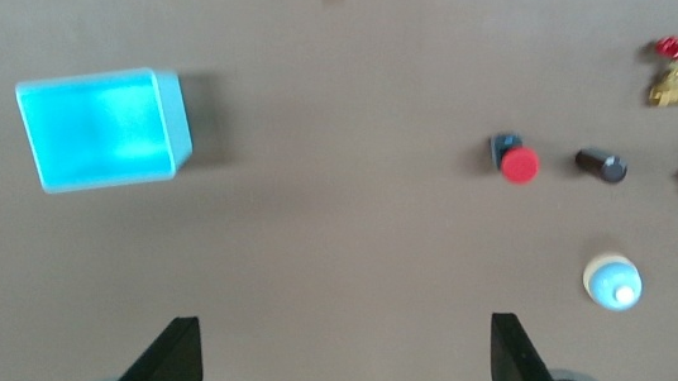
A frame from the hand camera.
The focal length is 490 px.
1. side-to-side offset of the red button at x=520, y=161 from fingertips
A rough figure will do.
0.15m to the right
2. If we only count the gripper's forward direction, how far is the red button at x=520, y=161 from the fingertips? A rough figure will do.
0.34m
